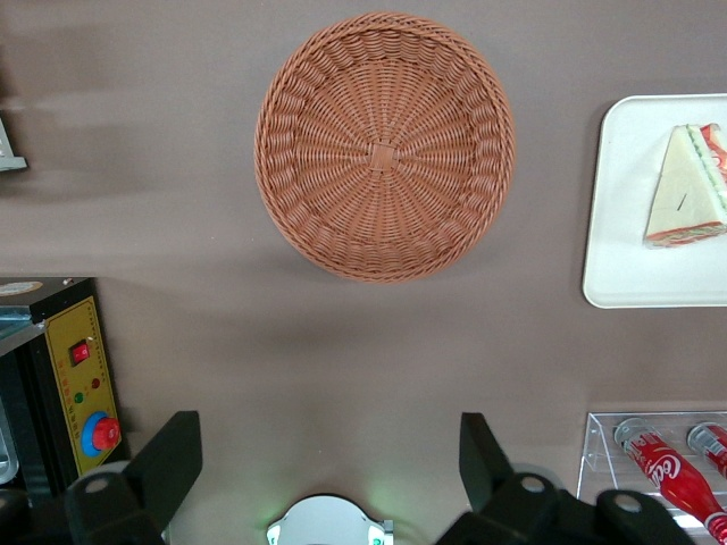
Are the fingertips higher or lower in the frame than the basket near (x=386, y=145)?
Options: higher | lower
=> lower
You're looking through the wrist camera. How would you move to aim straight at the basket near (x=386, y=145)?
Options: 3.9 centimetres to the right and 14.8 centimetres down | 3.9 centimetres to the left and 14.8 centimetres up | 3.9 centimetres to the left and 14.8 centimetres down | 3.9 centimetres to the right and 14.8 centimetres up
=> 3.9 centimetres to the right and 14.8 centimetres up
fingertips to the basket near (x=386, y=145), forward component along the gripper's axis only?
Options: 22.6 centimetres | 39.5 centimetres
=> 39.5 centimetres
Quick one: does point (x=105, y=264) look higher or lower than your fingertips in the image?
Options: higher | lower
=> higher
